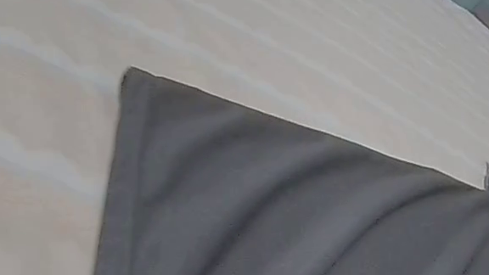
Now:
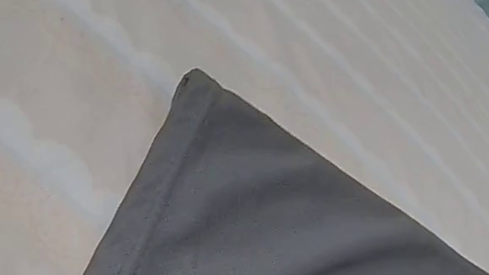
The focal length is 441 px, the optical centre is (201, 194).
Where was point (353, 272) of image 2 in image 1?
[299, 187]
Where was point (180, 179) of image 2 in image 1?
[145, 151]
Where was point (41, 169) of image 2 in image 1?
[41, 172]
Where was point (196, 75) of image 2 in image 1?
[131, 72]
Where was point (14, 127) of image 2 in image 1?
[10, 147]
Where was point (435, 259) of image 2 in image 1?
[365, 163]
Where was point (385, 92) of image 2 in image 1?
[288, 42]
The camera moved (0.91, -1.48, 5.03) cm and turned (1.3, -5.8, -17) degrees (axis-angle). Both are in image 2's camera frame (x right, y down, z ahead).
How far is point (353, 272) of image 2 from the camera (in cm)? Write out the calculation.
Match in image 1: (299, 187)
Lens distortion: too large to triangulate
Depth ≈ 20.7 cm
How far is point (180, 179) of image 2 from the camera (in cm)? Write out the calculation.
Match in image 1: (145, 151)
Lens distortion: small
With the camera's turn undone = (145, 151) rotated by (-1.3, 5.8, 17) degrees = (203, 153)
Parallax in y = 153 - 179 = -26 px
Pixels from centre = 153 - 194 = -41 px
Depth = (focal length * move down - pixels from centre * move ahead) / parallax = (441 * (-1.48) - (-41) * 5.03) / (-26) = (-652.68 - (-206.23)) / (-26) = -446.45 / (-26) = 17.2 cm
